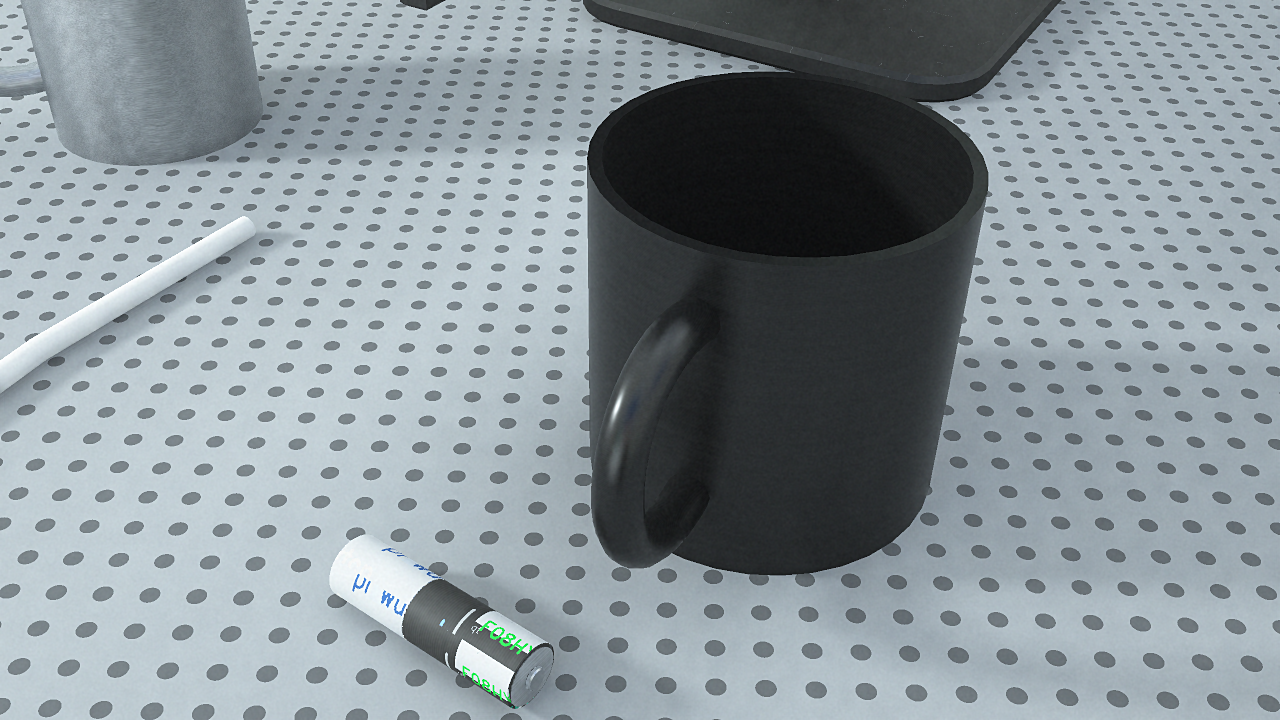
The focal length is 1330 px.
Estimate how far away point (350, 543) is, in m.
0.280
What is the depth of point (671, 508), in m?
0.275
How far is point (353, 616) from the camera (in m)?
0.283
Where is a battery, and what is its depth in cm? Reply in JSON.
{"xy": [442, 620], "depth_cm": 26.5}
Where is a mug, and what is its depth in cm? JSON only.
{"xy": [777, 340], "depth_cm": 25.5}
